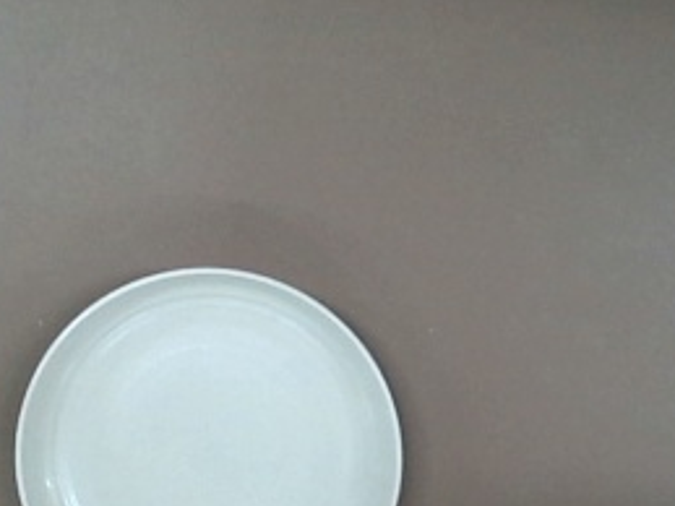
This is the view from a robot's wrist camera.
Compute the norm of the vector from the surface at (134,413) to the surface at (327,84).
(a) 20 cm
(b) 9 cm
=> a
What's the distance between the surface at (473,238) and the surface at (446,178)?
(a) 13 cm
(b) 7 cm
(c) 3 cm
=> c
How far does the camera sit from the surface at (220,14)?
(a) 101 cm
(b) 53 cm
=> b
How far is the surface at (407,100) away from the surface at (514,134)?
(a) 3 cm
(b) 6 cm
=> b
